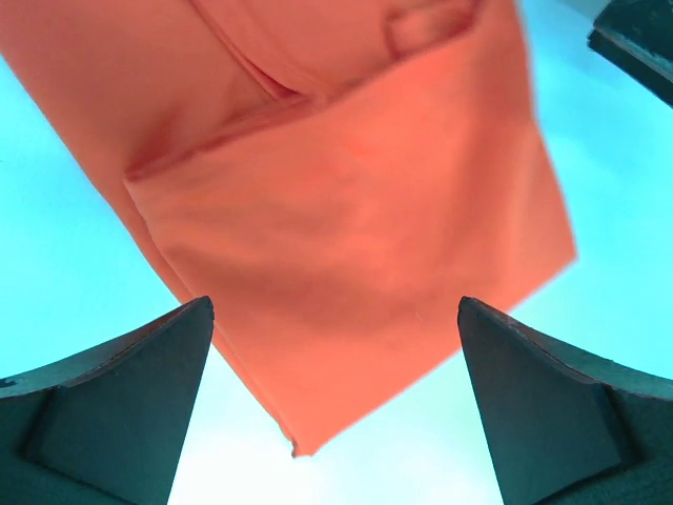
Input: Measure how far the surface at column 294, row 435 and the surface at column 250, row 306 are from each other.
a) 155mm b) 94mm
Output: b) 94mm
Input: Along the viewing direction, how far away is the surface at column 250, row 306?
a) 151mm b) 236mm c) 368mm d) 575mm
Output: b) 236mm
Input: What depth does the camera see the surface at column 207, row 35 at?
a) 194mm b) 314mm
Output: a) 194mm
Input: Which has the larger depth value, the surface at column 294, row 435 or the surface at column 84, row 187?
a) the surface at column 84, row 187 b) the surface at column 294, row 435
Output: b) the surface at column 294, row 435
Input: Not the pixel distance, the real one: how far is the surface at column 84, row 187 from the surface at column 462, row 170?
a) 387mm b) 208mm
Output: b) 208mm
Input: What is the depth value of the surface at column 34, row 226?
a) 340mm b) 579mm c) 117mm d) 199mm
Output: d) 199mm
Input: Find out if the surface at column 462, row 170 is farther than 400mm from the camera
a) No b) Yes
Output: a) No
